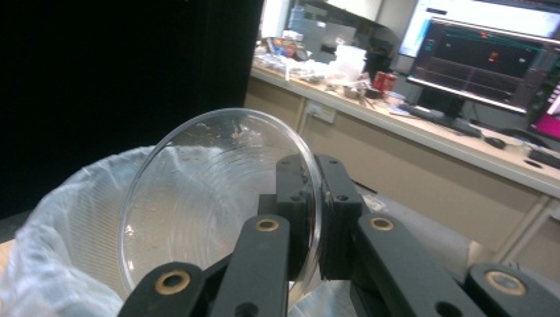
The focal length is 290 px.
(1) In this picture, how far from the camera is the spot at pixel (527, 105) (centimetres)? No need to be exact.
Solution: The camera is 135 cm from the spot at pixel (527, 105).
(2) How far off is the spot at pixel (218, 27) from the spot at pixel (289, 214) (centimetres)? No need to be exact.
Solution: Just about 123 cm.
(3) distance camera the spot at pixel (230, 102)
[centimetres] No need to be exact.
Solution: Close to 140 cm.
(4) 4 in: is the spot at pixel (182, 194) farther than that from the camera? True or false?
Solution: True
